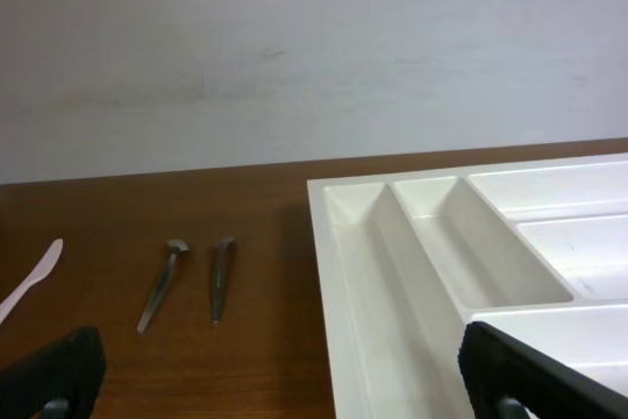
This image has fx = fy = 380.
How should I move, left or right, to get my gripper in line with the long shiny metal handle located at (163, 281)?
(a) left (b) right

a

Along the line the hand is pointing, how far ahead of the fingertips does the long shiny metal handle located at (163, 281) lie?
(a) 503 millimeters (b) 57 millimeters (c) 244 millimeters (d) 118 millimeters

c

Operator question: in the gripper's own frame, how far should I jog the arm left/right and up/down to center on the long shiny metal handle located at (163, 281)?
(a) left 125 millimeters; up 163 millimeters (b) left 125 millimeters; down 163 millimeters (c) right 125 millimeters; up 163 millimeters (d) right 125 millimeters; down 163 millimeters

b

